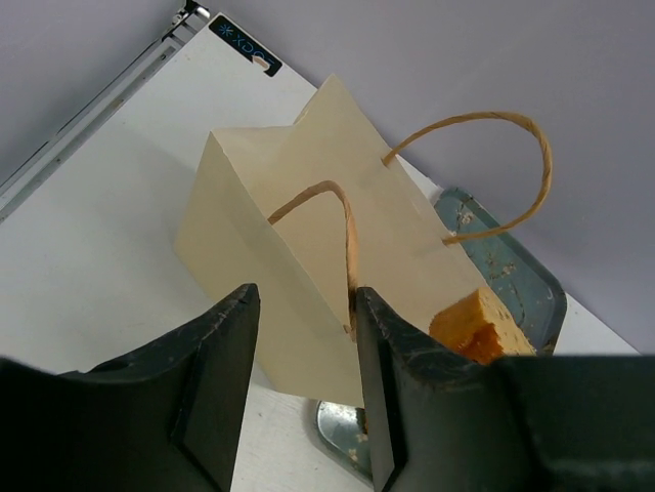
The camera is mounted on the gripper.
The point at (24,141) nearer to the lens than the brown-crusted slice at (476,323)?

No.

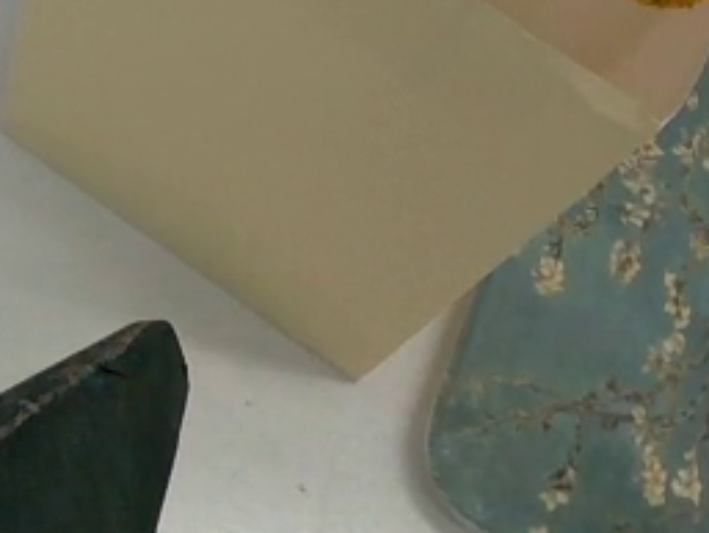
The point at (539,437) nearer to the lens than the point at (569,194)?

No.

